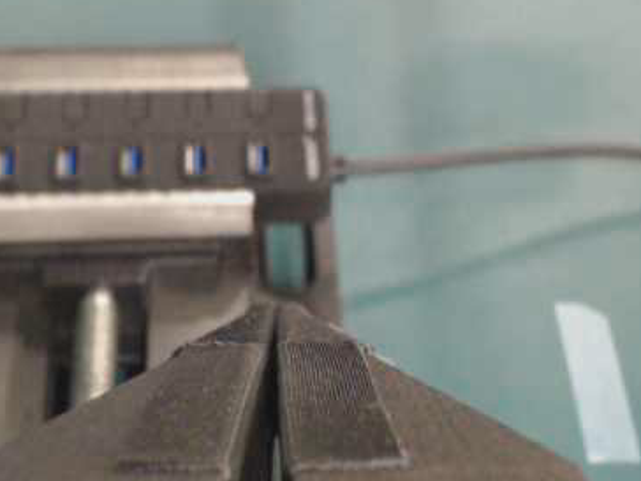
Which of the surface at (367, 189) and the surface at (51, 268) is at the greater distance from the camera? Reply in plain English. The surface at (367, 189) sits farther back.
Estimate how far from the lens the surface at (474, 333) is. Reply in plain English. I'd say 39.5cm.
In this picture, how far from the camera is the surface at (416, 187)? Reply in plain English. Roughly 43.3cm.
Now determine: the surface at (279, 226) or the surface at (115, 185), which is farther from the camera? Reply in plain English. The surface at (279, 226) is the farther one.
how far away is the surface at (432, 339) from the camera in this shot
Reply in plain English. About 39.3cm from the camera.
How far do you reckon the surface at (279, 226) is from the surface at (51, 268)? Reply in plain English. Approximately 10.0cm.
